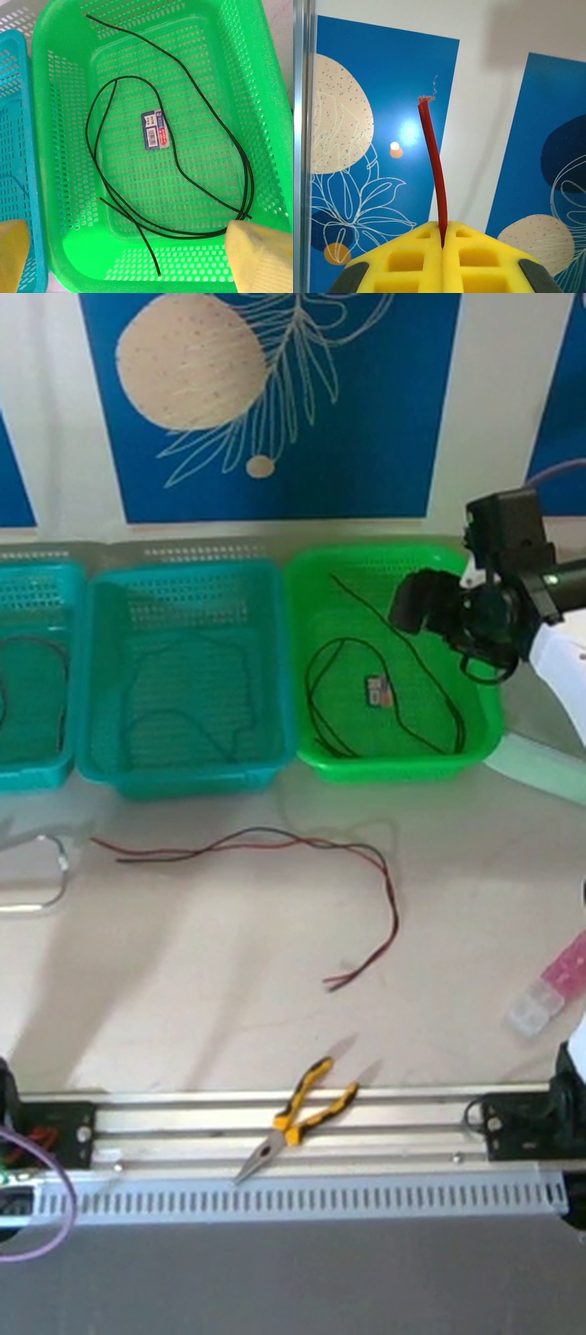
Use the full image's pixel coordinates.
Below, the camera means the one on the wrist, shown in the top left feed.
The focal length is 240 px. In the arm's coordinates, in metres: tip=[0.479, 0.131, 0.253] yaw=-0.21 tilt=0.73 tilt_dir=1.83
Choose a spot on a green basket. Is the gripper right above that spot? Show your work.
Green basket: pixel (290, 184)
Where the gripper would land: (193, 201)
Error right in the picture ≈ 0.087 m
Error up in the picture ≈ 0.021 m
Picture right, in the arm's axes = (cos(yaw), sin(yaw)) = (cos(-0.21), sin(-0.21)) = (0.978, -0.208)
Picture up, in the arm's axes = (-sin(yaw), cos(yaw)) = (0.208, 0.978)
Move = error right × picture right + error up × picture up = 0.087 × (0.978, -0.208) + 0.021 × (0.208, 0.978) = (0.089, 0.002) m
Target = tip + move = (0.479, 0.131) + (0.089, 0.002) = (0.568, 0.133) m
Distance to move = √(0.089² + 0.002²) = 0.089 m
Lined up (within 0.02 m)? 0.089 ≥ 0.02, so no
